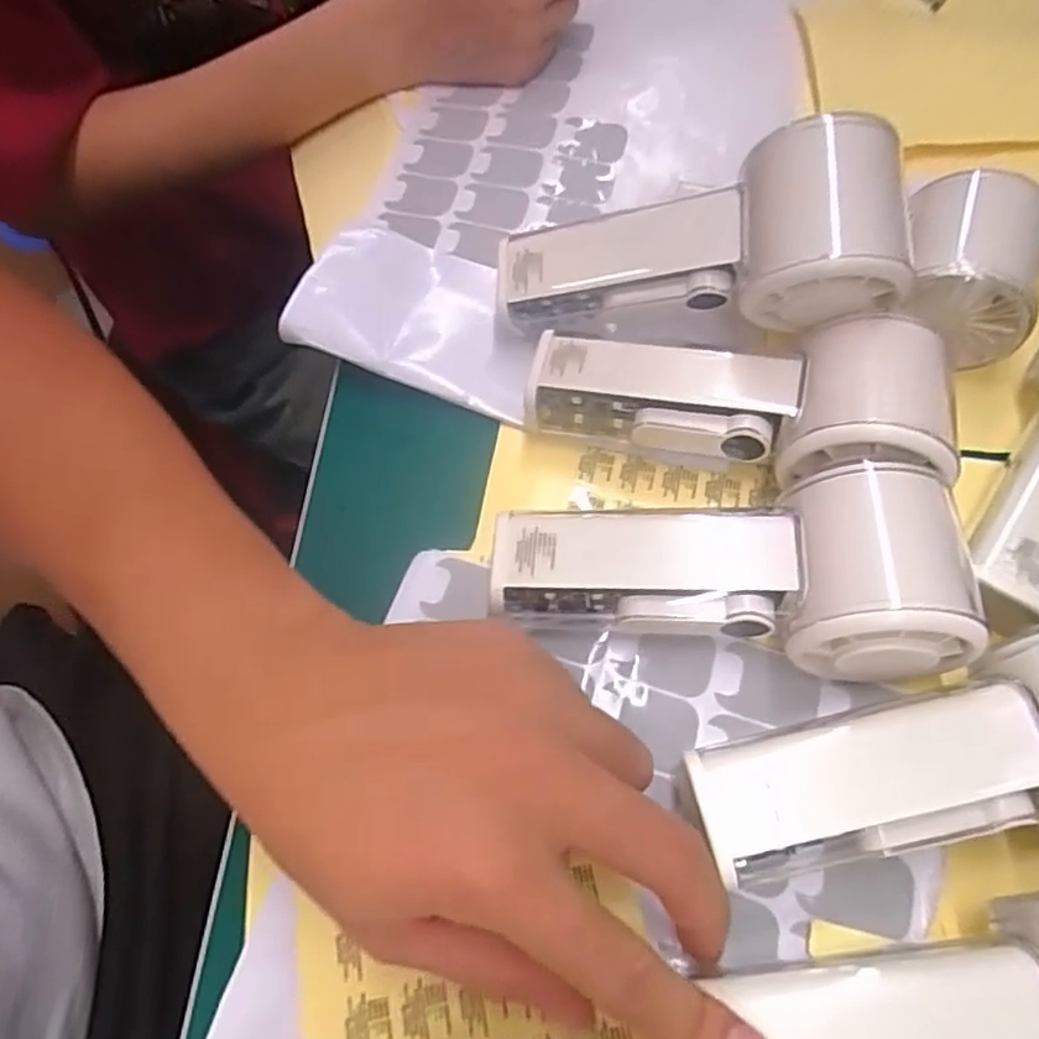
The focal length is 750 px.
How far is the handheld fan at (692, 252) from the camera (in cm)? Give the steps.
Edges: (503, 312), (904, 188)
Physical size ≈ 16.2 cm
Size in the image = √((904 - 503)² + (312 - 188)²) = 420 px
Distance = focal length · physical size / size in the image = 750 · 16.2 / 420 = 28.9 cm
